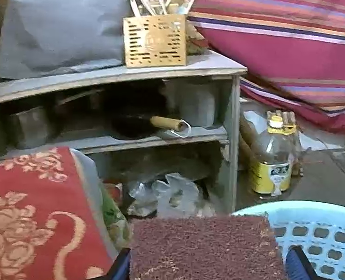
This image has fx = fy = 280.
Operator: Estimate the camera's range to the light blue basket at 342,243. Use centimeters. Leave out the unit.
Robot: 23.6
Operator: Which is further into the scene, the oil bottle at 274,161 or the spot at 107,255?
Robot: oil bottle at 274,161
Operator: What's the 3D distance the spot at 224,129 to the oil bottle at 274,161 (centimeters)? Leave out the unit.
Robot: 32.0
